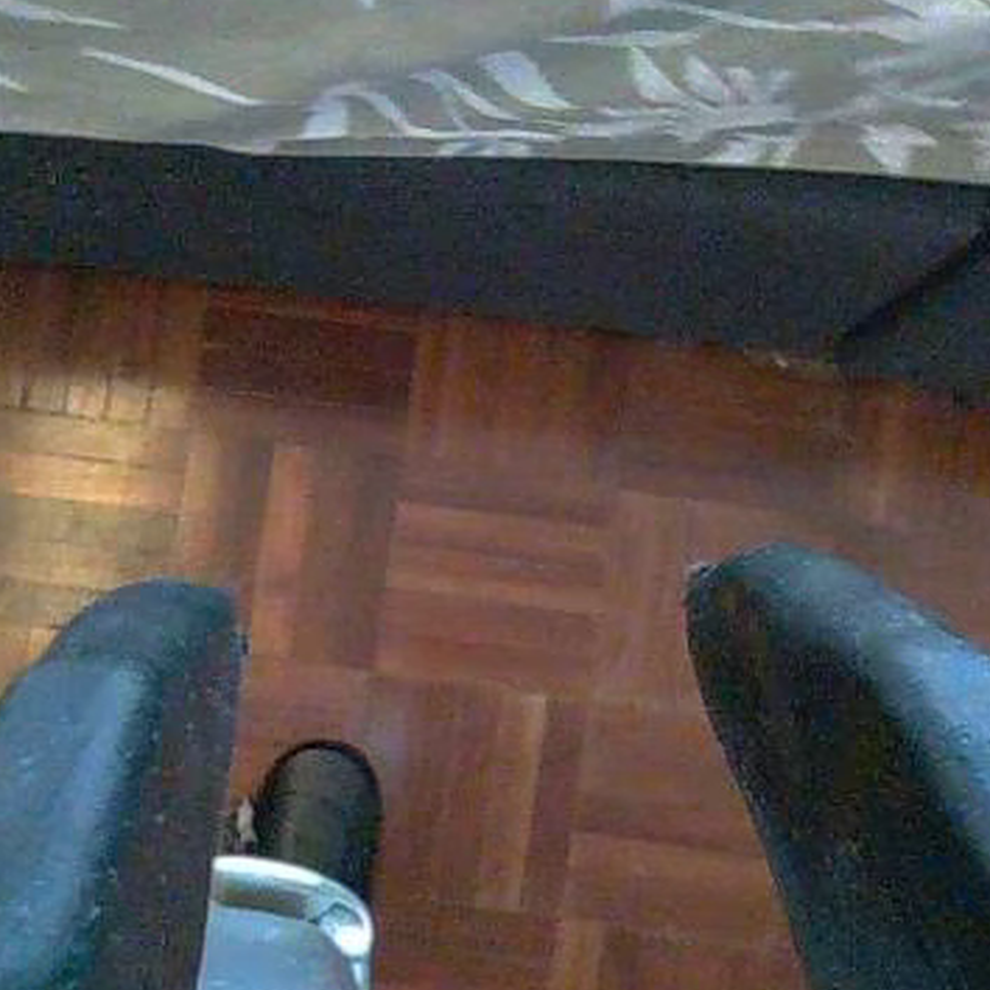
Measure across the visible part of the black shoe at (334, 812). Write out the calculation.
Actual size ≈ 7.3 cm
Endpoints: (264, 782), (379, 832)
Size in the image = √((379 − 264)² + (832 − 782)²) = 125 px
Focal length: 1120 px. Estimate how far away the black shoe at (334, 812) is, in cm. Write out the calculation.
Depth = focal length × actual size / size in the image = 1120 × 7.3 / 125 = 65.4 cm
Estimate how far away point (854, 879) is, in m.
0.073
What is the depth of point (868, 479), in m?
0.685
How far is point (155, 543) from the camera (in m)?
0.663
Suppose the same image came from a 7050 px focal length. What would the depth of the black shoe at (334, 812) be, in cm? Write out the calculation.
Depth = focal length × actual size / size in the image = 7050 × 7.3 / 125 = 411.7 cm
